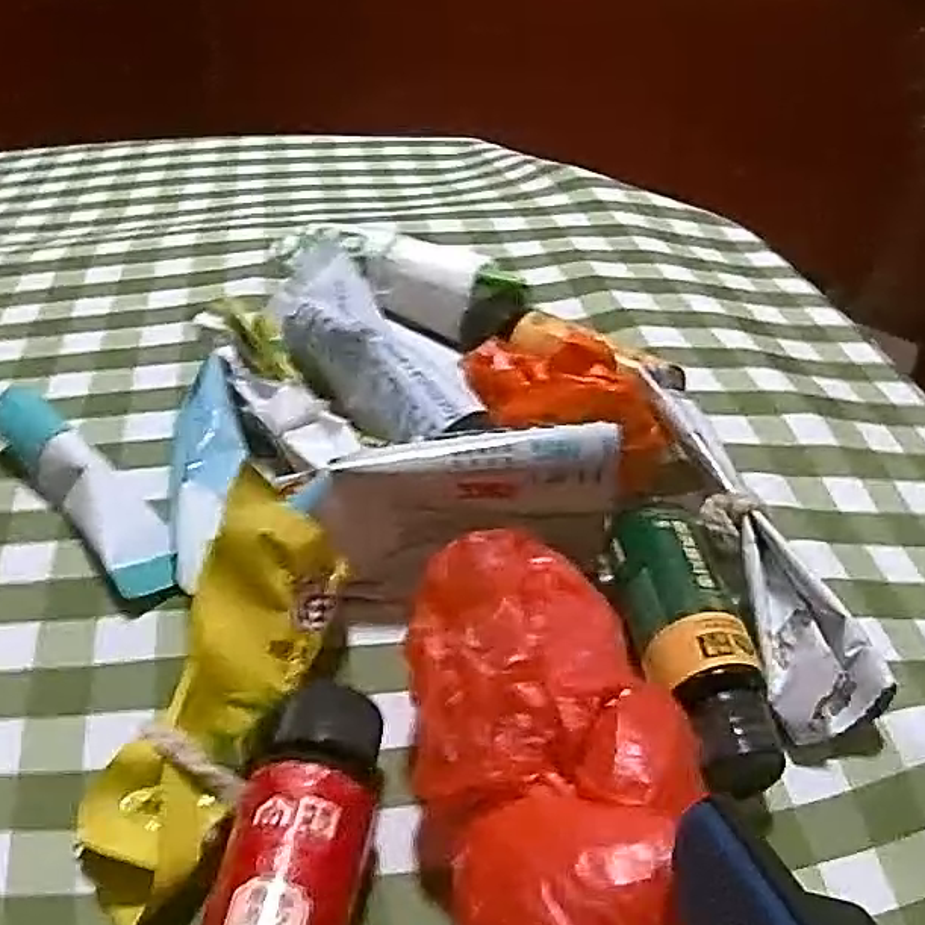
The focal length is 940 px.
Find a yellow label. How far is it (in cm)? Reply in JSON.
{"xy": [698, 642], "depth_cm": 17.9}
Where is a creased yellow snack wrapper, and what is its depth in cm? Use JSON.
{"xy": [268, 588], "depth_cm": 18.6}
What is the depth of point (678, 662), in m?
0.180
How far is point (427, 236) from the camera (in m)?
0.384
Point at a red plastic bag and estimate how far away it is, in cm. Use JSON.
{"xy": [554, 772], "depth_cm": 14.6}
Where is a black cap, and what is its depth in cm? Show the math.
Location: (327, 718)
Endpoints: (281, 710), (381, 734)
Apparent size = sqrt((381 - 281)^2 + (734 - 710)^2) = 103 px
Real size: about 1.9 cm
Distance from the camera = focal length * real size / apparent size = 940 * 1.9 / 103 = 17.3 cm
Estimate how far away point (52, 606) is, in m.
0.223
